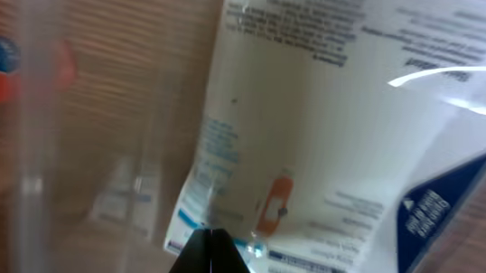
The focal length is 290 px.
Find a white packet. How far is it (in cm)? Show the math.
Pixel: (322, 140)
Edges: (205, 106), (453, 166)
Size in the image = sqrt((453 - 205)^2 + (166 - 106)^2) = 255 px
True size: about 10.4 cm
Depth = focal length * true size / size in the image = 290 * 10.4 / 255 = 11.8 cm
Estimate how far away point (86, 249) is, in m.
0.200
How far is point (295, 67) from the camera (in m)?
0.118
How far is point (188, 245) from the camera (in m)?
0.079
